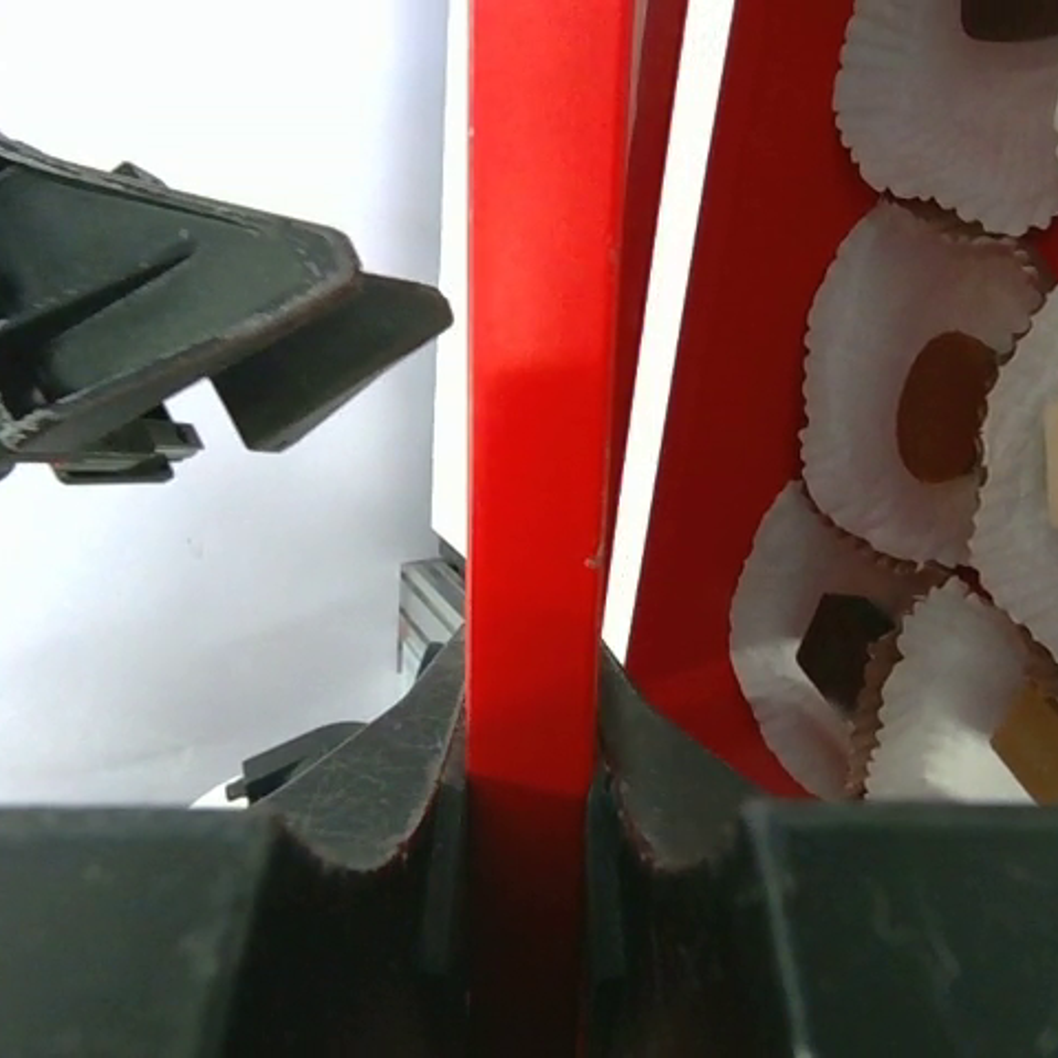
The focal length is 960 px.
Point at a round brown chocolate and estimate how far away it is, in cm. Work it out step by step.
Pixel: (953, 373)
Endpoints: (928, 480), (958, 333)
Apparent size = sqrt((958 - 928)^2 + (480 - 333)^2) = 150 px
True size: about 4.2 cm
Distance = focal length * true size / apparent size = 960 * 4.2 / 150 = 26.9 cm
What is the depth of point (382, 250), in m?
0.671
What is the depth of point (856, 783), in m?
0.300
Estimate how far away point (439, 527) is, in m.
0.684
